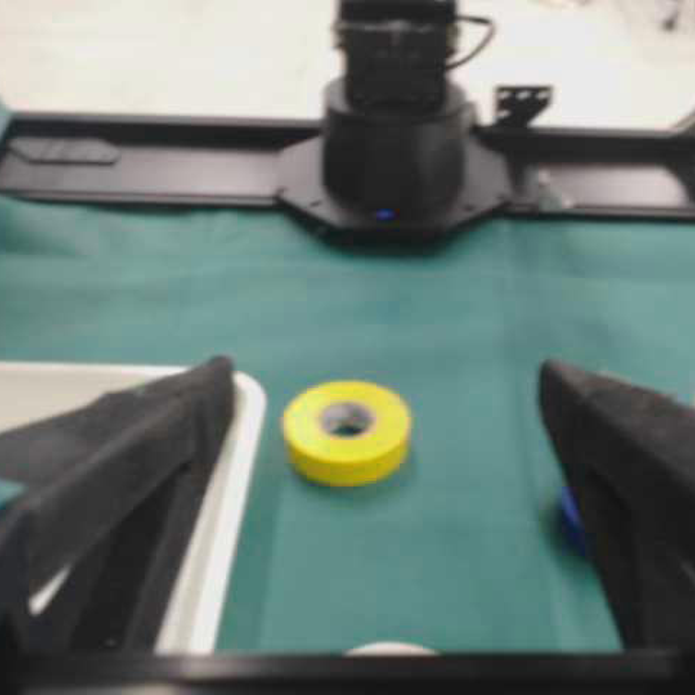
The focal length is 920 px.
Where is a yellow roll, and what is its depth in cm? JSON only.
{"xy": [346, 427], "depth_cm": 57.6}
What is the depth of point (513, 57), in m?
3.074
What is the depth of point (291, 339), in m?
0.655
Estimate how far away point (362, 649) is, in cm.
44.4
